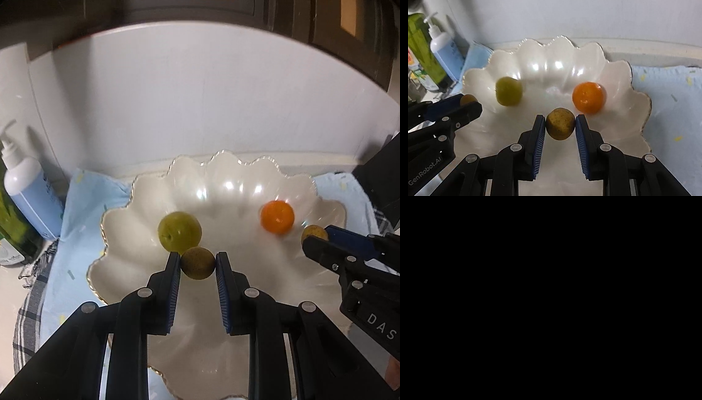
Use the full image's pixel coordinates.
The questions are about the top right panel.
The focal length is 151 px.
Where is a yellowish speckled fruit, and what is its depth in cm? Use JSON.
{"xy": [561, 124], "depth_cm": 11.3}
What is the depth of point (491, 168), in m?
0.058
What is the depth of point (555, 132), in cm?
11.2
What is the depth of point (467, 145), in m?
0.174
